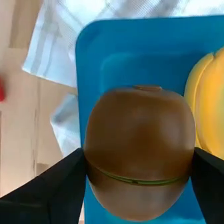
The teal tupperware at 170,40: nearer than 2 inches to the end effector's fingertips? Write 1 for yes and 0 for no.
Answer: 0
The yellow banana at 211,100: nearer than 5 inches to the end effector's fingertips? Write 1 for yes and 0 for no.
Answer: 1
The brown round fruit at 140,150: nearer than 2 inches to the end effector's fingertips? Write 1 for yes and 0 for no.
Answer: 1
